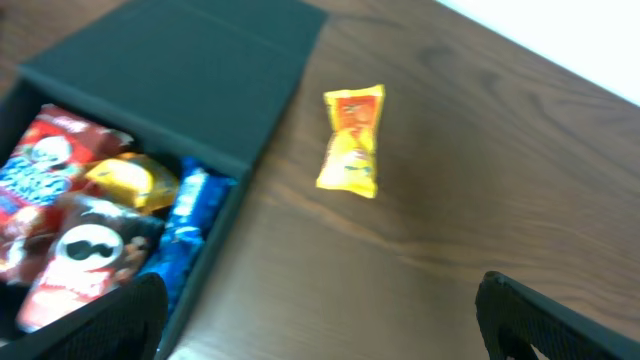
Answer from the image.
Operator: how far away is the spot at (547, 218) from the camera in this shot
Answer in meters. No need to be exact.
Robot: Roughly 0.41 meters from the viewpoint.
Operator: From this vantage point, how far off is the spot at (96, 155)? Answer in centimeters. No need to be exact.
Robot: Somewhere near 28 centimeters.
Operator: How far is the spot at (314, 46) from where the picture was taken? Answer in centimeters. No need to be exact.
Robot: Approximately 40 centimeters.
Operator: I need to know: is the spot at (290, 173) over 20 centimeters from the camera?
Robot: yes
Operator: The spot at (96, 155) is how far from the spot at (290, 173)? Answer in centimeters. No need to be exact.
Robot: They're about 18 centimeters apart.
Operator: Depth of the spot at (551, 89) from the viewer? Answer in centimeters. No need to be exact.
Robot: Its depth is about 46 centimeters.
